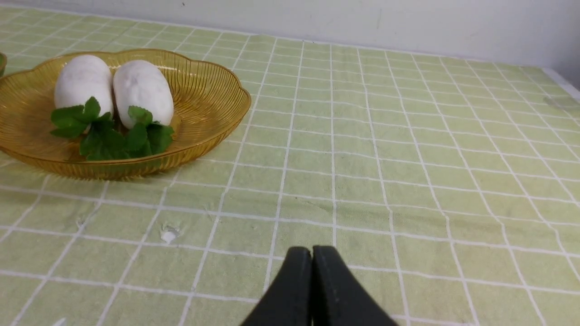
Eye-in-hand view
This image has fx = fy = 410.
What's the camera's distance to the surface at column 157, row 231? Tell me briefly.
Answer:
31.4 cm.
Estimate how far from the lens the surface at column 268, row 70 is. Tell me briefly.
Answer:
About 60.0 cm.
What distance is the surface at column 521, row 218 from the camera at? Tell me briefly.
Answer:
Around 37.2 cm.
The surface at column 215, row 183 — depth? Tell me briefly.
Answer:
37.0 cm or so.
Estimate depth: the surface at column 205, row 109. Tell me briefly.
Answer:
About 46.9 cm.
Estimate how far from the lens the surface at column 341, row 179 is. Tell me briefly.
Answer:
Looks like 39.4 cm.
